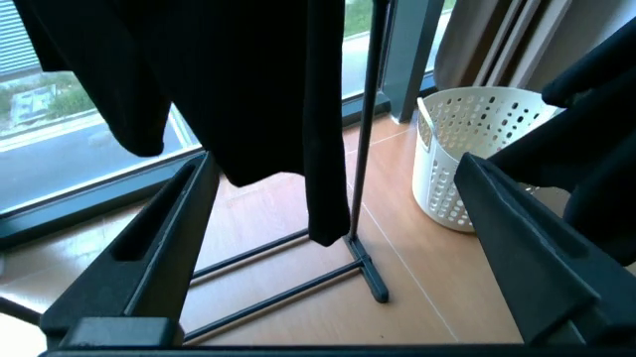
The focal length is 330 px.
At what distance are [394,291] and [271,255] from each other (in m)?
0.343

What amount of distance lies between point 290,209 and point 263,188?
120mm

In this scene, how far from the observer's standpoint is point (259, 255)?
90.0cm

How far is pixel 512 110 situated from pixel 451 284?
21.83 inches

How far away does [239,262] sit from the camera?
88.9 cm

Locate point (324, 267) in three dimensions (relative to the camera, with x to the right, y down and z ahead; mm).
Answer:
(19, 239, 885)

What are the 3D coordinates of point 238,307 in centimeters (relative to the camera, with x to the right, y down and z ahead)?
(-20.4, 33.0, 82.9)

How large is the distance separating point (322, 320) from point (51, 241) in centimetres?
90.9

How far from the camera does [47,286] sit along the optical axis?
0.949 metres

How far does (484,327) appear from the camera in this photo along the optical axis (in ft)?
2.668

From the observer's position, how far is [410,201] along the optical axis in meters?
1.024

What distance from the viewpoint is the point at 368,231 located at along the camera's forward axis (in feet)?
3.096

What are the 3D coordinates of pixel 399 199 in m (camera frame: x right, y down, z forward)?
(0.257, 0.063, 1.016)

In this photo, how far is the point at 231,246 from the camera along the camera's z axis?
904mm

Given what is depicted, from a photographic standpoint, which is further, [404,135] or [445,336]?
[404,135]

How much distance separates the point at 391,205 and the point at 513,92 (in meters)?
0.495

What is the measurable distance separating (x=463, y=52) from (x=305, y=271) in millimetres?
846

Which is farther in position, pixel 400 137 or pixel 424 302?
pixel 400 137

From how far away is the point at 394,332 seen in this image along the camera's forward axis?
79.9 cm

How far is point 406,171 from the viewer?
3.568 ft
